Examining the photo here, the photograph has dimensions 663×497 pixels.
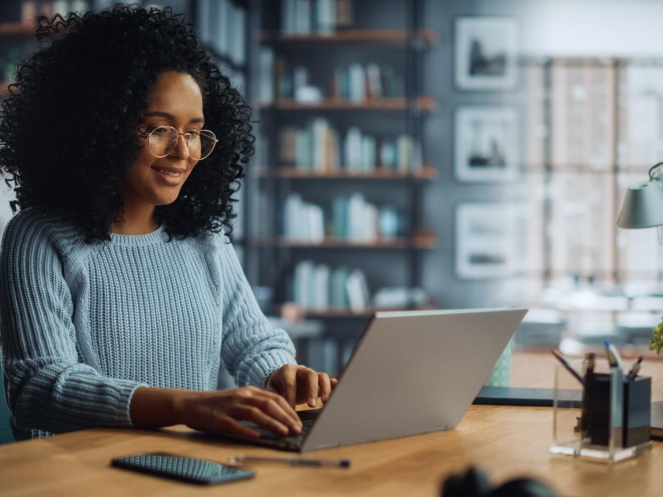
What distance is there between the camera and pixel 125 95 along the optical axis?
1.45 meters

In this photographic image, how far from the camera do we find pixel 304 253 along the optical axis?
17.9 ft

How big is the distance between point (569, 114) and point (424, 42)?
127cm

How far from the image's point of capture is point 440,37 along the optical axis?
5497 mm

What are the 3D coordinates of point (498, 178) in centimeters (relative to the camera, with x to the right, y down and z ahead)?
(113, -47, 546)

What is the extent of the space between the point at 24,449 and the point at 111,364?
1.38 feet

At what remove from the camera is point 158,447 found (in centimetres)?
104

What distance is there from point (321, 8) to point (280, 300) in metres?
1.89

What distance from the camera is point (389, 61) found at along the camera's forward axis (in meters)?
5.45

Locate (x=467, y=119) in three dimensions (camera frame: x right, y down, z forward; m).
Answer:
(0.92, -0.87, 5.46)

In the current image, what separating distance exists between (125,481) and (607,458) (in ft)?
1.94

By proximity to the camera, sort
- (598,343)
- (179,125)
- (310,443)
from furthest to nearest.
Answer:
(598,343) → (179,125) → (310,443)

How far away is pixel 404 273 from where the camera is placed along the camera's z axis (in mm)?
5430

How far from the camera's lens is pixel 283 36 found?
204 inches

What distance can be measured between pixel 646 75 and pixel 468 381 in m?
5.27

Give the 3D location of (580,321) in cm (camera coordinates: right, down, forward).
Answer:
(171, 50, 556)

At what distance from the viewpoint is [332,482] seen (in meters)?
0.88

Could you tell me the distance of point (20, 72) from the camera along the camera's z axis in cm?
158

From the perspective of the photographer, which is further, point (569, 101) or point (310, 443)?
point (569, 101)

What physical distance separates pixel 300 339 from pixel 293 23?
2.03 m

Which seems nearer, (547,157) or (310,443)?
(310,443)

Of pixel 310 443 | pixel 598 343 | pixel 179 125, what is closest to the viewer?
pixel 310 443

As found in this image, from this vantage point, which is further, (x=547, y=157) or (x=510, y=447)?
(x=547, y=157)
